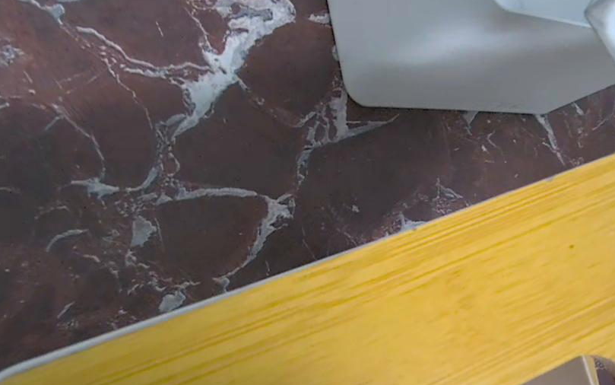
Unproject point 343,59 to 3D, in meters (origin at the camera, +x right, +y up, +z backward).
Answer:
(0.018, 0.069, -0.315)

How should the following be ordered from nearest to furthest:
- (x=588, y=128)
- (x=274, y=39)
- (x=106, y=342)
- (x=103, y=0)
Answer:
(x=106, y=342) → (x=103, y=0) → (x=274, y=39) → (x=588, y=128)

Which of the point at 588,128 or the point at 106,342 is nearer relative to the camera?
the point at 106,342

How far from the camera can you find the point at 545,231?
0.484 feet

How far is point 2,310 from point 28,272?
1.6 centimetres

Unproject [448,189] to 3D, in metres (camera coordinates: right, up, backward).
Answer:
(0.088, -0.001, -0.347)

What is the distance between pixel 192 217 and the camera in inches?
9.21

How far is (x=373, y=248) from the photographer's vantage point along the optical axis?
0.419 feet

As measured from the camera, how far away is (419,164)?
33.6 centimetres

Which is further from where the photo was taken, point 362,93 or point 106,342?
point 362,93

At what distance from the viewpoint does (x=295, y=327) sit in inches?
4.51

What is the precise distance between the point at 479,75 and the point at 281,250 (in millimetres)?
148

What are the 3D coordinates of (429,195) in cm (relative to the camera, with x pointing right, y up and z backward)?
(7.4, -0.4, -33.4)

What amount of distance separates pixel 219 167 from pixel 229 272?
0.049 meters

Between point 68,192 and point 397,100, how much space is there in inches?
7.80

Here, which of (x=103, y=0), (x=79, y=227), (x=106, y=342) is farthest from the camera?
(x=103, y=0)

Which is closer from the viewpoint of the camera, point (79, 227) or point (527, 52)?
point (79, 227)

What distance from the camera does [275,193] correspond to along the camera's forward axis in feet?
0.871

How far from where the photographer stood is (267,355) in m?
0.110

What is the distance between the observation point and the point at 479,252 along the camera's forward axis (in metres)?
0.138

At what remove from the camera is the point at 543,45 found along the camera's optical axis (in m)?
0.291

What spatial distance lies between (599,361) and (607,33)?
0.333ft
